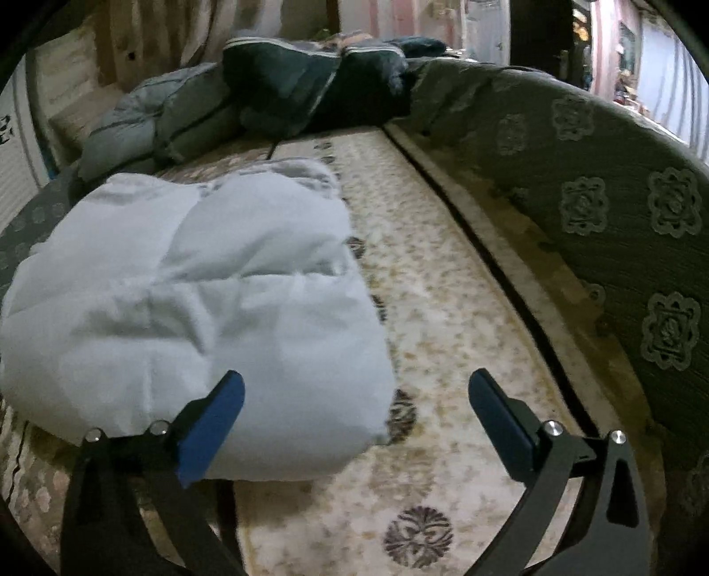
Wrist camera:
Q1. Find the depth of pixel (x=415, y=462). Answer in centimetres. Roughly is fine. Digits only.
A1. 16

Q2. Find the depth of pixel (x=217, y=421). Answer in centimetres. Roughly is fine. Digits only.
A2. 8

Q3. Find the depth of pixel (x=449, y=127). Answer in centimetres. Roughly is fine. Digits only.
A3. 46

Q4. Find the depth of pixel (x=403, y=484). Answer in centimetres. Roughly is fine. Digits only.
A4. 15

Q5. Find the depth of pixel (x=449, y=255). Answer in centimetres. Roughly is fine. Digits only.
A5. 30

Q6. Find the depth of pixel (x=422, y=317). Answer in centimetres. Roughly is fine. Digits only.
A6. 25

